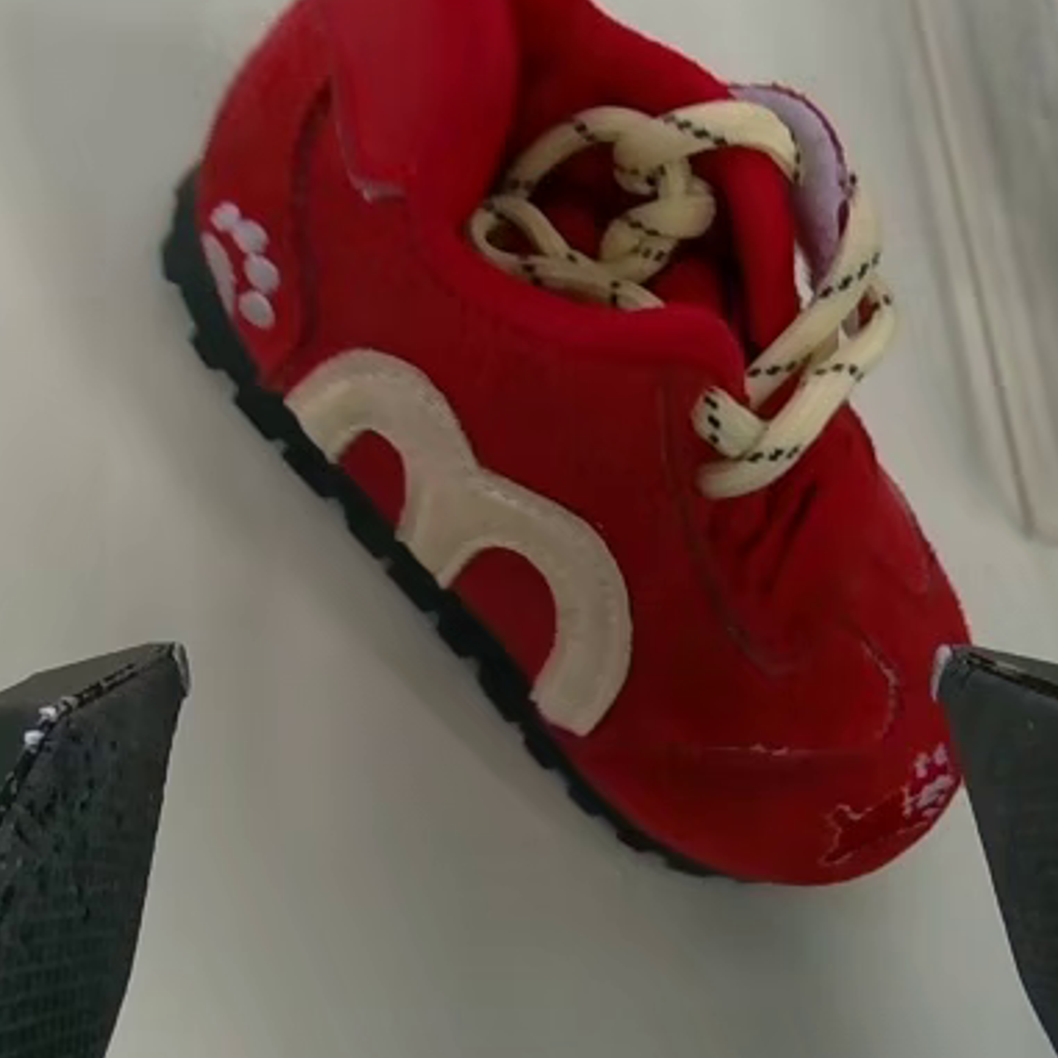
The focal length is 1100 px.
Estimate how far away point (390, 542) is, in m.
0.174
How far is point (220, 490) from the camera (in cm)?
16.1
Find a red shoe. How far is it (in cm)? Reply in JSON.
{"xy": [667, 545], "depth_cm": 14.3}
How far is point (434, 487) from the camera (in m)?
0.146
